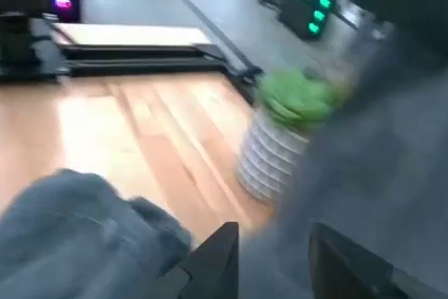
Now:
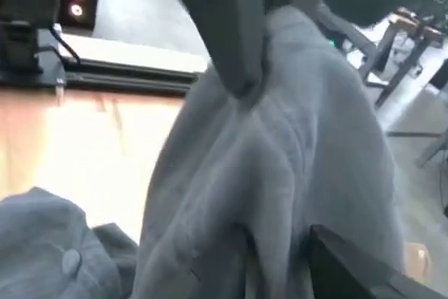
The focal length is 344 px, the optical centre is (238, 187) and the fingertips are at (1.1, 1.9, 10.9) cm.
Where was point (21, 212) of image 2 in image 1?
[55, 192]
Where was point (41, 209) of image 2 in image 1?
[73, 186]
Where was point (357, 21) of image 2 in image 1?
out of view
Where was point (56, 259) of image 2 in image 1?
[94, 232]
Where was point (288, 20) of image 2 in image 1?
out of view
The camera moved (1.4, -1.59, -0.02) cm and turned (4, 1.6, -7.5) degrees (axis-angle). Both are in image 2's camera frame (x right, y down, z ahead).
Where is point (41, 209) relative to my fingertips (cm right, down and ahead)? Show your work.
Same point in image 1: (73, 186)
Lens distortion: small, but the parallax is too slight for a reliable depth
Depth ~ 25.1 cm
Right of the camera ~ -14.5 cm
Down from the camera ~ 1.7 cm
From the fingertips = (right, down, depth) - fingertips = (-14.5, 1.7, 25.1) - (1.1, 1.9, 10.9) = (-15.6, -0.2, 14.2) cm
Is that point where the fingertips would close? no
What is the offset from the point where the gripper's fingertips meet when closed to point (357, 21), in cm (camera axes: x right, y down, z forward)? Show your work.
Same point in image 1: out of view, so can't triangulate
Depth ~ 18.7 cm
Right of the camera = (x - centre x) * depth / focal length = (357 - 238) * 18.7 / 344 = 6.5 cm
Down from the camera = (y - centre y) * depth / focal length = (21 - 187) * 18.7 / 344 = -9.0 cm
From the fingertips = (right, down, depth) - fingertips = (6.5, -9.0, 18.7) - (1.1, 1.9, 10.9) = (5.4, -10.9, 7.8) cm
Is that point where the fingertips would close? no
